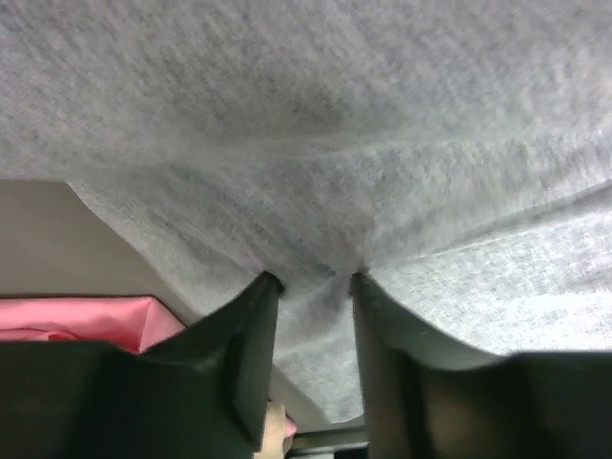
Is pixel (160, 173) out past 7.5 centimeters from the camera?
Yes.

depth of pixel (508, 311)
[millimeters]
About 164 millimeters.

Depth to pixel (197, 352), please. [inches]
About 2.7 inches.

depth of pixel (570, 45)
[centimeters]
About 9.3 centimeters.

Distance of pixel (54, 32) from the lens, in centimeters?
About 9.6 centimeters.

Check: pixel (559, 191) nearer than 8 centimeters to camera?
No.

